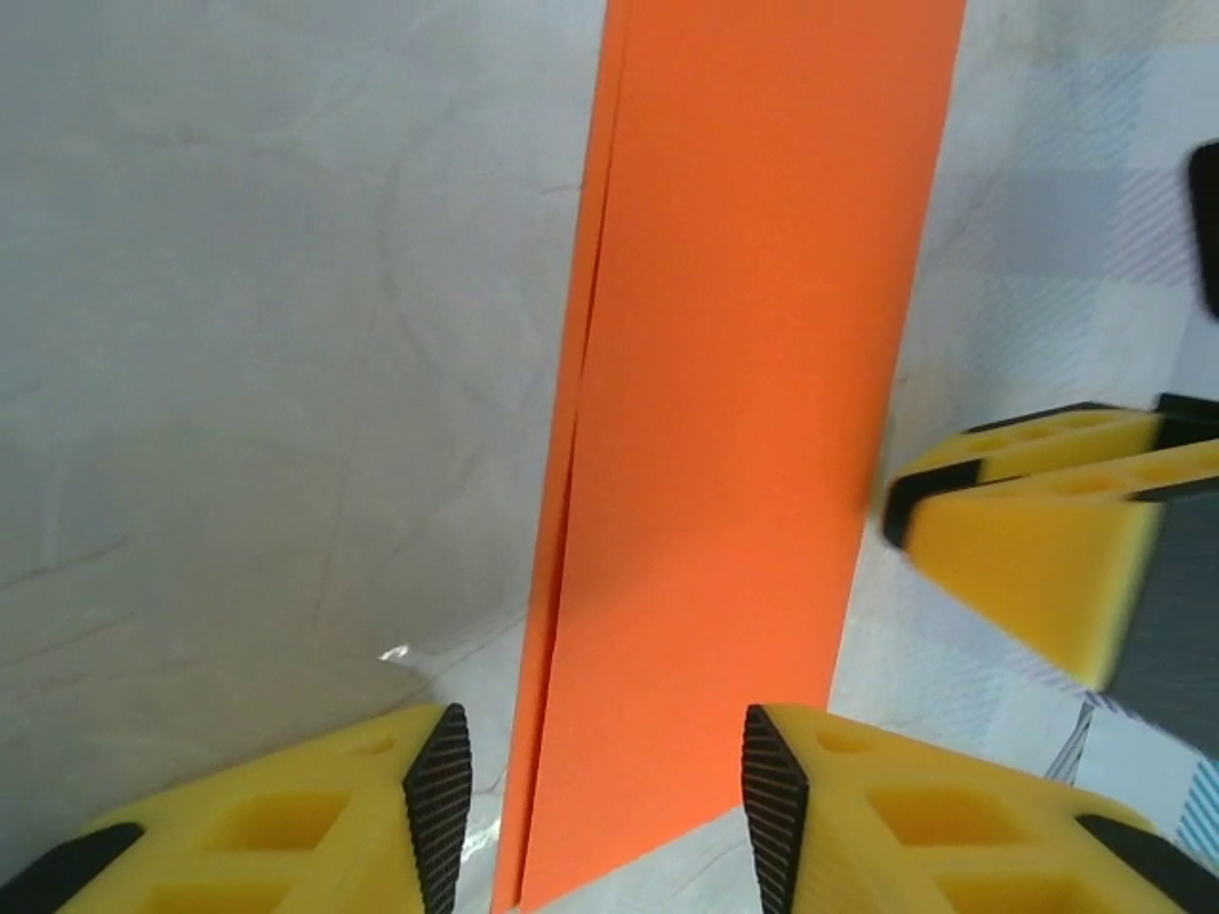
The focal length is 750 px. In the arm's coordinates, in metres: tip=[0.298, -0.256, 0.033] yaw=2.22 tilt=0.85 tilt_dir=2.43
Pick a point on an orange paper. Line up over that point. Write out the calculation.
Orange paper: pixel (764, 143)
Where the gripper would land: (517, 692)
Gap right in the image: about 0.052 m
Gap up in the image: about 0.074 m
Image right, in the arm's axes = (cos(yaw), sin(yaw)) = (cos(2.22), sin(2.22)) = (-0.605, 0.797)
Image up, in the arm's axes = (-sin(yaw), cos(yaw)) = (-0.797, -0.605)
Move = gap right * image right + gap up * image up = 0.052 * (-0.605, 0.797) + 0.074 * (-0.797, -0.605) = (-0.090, -0.003) m
Goal = tip + move = (0.298, -0.256) + (-0.090, -0.003) = (0.208, -0.259) m
Distance to move = sqrt((-0.090)^2 + (-0.003)^2) = 0.090 m
Already lined up (within 0.02 m)? 0.090 >= 0.02, so no
